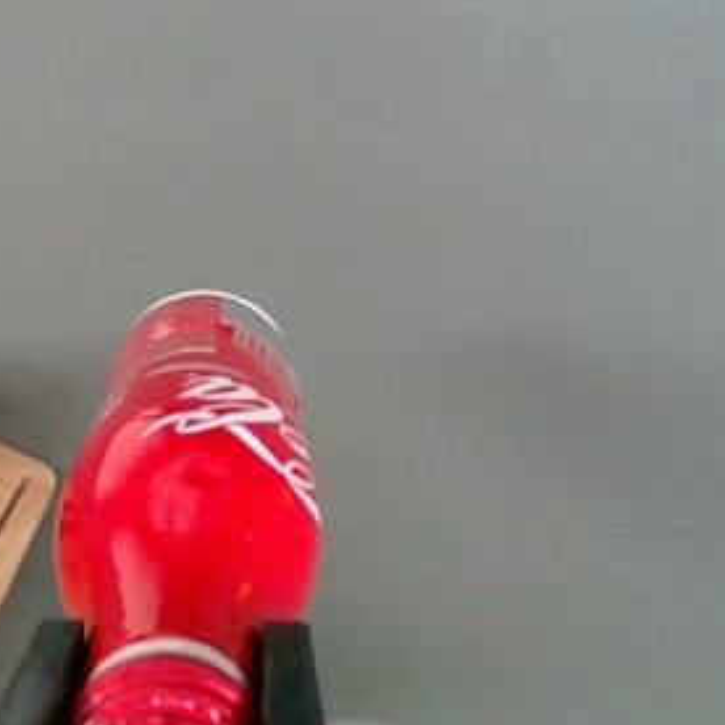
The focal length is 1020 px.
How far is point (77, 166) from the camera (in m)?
0.516
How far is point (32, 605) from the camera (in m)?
0.580
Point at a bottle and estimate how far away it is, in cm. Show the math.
Pixel: (190, 516)
Endpoints: (66, 604), (303, 604)
Span in pixels = 303 - 66 = 237 px
Real span ~ 4.1 cm
Distance from the camera = focal length * real span / span in pixels = 1020 * 4.1 / 237 = 17.6 cm
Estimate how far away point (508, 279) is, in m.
0.530
